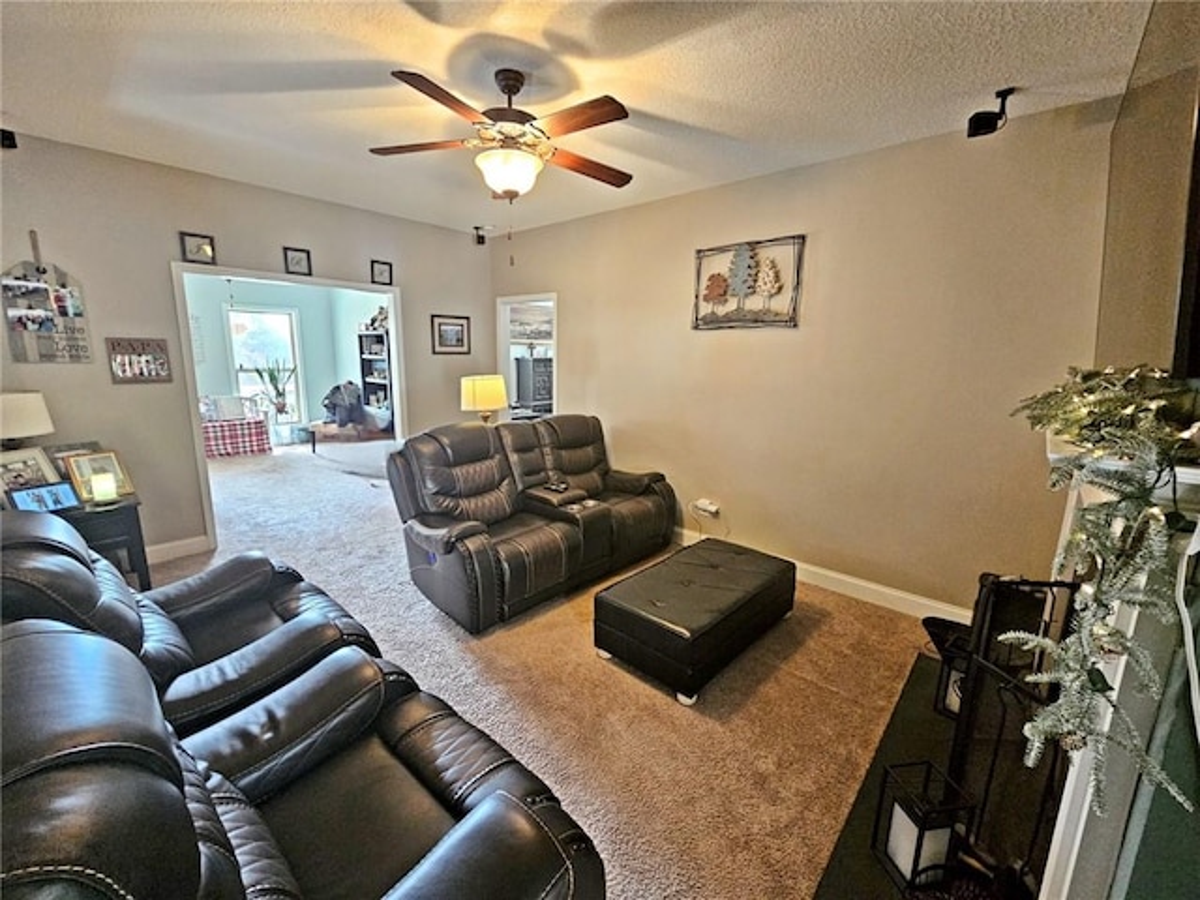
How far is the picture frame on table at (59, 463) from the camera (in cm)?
307.6
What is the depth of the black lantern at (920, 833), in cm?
139.9
